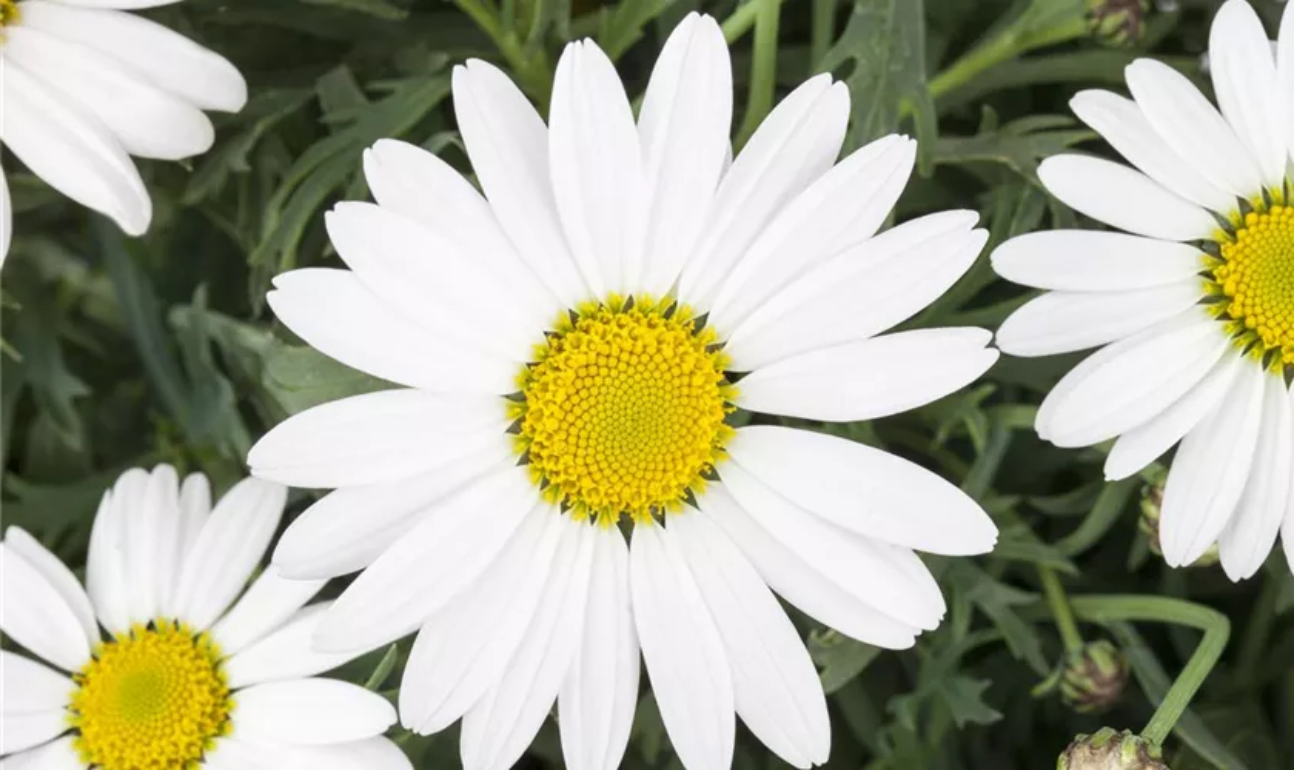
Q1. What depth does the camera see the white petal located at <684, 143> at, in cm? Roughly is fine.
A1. About 12 cm

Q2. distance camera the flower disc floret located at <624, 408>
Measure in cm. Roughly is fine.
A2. About 13 cm

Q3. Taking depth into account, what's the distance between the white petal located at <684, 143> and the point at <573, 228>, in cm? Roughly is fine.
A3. About 1 cm

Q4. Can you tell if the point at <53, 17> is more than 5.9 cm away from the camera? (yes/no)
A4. Yes

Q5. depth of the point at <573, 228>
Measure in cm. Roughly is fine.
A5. About 13 cm

